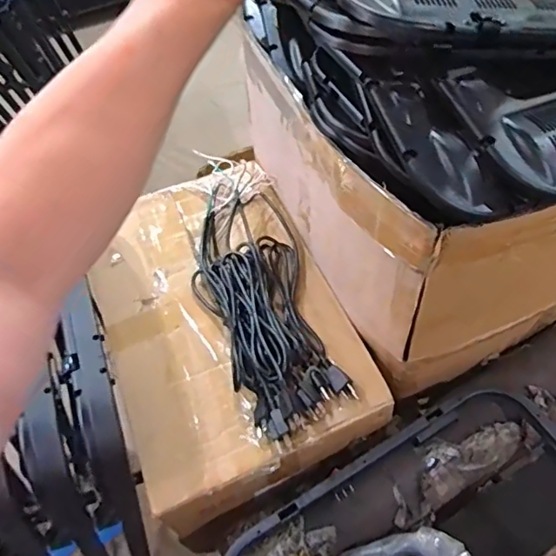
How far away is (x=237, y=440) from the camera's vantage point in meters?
0.695

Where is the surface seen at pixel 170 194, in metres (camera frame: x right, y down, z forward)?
(-0.197, -0.154, 0.976)

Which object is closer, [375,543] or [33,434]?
[33,434]

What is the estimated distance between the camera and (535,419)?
706 mm

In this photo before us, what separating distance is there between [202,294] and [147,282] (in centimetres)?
9.6

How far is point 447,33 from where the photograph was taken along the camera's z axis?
0.487 m

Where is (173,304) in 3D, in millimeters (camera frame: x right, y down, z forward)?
(-165, 41, 841)

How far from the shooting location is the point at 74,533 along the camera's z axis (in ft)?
2.397

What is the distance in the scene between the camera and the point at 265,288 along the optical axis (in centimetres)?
80.8

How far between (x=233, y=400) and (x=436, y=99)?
0.464 meters

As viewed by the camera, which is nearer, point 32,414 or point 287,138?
point 32,414

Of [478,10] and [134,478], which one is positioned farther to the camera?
[134,478]

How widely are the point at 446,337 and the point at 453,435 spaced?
14.3 centimetres

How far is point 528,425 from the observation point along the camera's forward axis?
746mm

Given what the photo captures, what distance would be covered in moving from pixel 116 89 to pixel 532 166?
0.369m

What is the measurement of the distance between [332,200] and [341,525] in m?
0.424

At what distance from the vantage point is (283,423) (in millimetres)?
667

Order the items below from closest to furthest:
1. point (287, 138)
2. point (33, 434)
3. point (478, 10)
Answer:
point (478, 10)
point (33, 434)
point (287, 138)

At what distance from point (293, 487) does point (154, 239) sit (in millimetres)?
466

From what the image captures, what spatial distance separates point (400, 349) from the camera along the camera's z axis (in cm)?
69.3

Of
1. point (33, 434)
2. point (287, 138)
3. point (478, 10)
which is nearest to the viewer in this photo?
point (478, 10)

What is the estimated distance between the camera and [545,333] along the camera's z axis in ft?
2.689

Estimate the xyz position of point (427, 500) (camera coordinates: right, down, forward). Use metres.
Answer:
(0.206, 0.305, 0.713)
